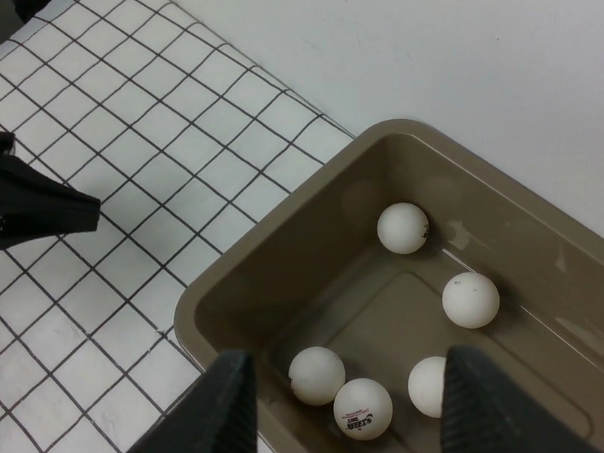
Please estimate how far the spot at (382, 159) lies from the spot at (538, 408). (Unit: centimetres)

41.5 centimeters

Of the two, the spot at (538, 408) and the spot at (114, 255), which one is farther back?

the spot at (114, 255)

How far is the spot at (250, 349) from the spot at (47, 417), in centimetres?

16.3 centimeters

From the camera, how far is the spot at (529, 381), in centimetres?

46.7 centimeters

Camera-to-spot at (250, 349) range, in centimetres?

49.6 centimeters

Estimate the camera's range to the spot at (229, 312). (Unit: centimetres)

47.0 centimeters

